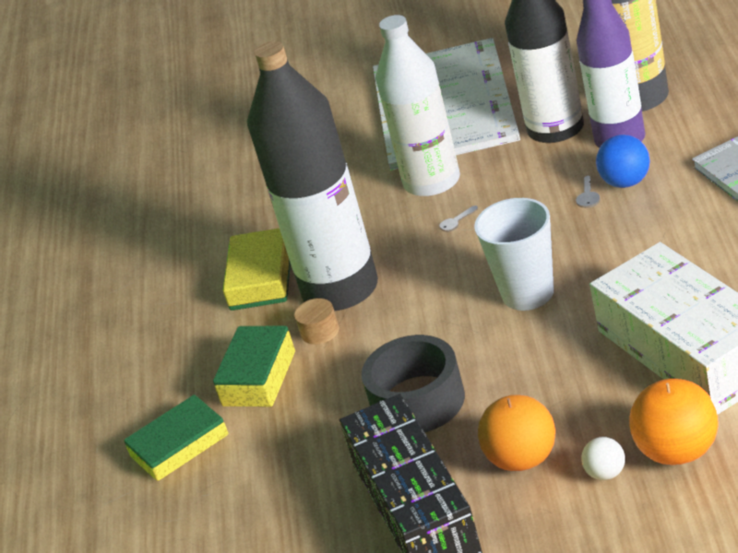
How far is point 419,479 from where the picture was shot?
1.662 meters

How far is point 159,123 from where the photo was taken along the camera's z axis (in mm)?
2387

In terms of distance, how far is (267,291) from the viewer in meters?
2.015

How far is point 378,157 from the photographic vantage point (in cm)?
221.1

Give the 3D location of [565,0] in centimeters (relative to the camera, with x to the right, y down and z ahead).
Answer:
(25.9, -36.4, 240.4)

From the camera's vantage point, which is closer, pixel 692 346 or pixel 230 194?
pixel 692 346

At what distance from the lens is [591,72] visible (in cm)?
205.0

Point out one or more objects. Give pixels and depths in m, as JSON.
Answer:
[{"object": "sponge", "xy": [175, 437], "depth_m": 1.848}, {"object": "box", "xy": [409, 480], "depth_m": 1.664}]

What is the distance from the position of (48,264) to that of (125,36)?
0.526 meters

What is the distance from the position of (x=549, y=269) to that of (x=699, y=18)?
0.554 metres

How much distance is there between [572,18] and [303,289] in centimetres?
60.8

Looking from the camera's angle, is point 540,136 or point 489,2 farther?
point 489,2

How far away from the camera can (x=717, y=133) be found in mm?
2093

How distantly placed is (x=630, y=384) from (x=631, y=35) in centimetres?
49.2

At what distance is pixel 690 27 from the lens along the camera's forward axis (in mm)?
2284

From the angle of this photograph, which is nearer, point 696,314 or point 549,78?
point 696,314

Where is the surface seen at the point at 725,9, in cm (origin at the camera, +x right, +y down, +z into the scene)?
(44.9, -33.7, 229.8)

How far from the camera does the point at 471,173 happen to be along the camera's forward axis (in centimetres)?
213.9
